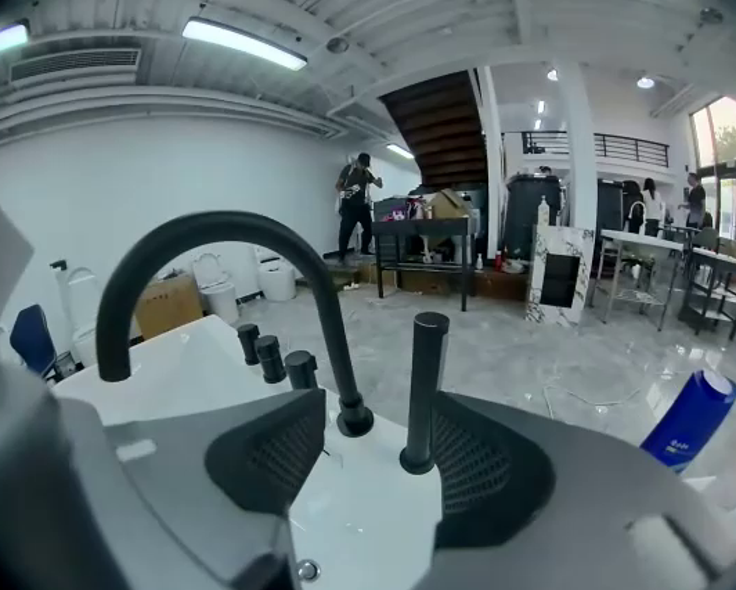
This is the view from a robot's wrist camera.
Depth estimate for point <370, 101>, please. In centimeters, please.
Its depth is about 234.9 centimeters.
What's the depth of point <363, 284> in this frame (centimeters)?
299.1 centimeters from the camera.
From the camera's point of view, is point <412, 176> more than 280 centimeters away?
yes
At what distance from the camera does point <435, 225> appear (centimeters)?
181.6 centimeters.
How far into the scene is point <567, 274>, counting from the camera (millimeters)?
Roughly 1244 millimeters from the viewpoint.
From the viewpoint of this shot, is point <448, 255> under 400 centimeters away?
yes
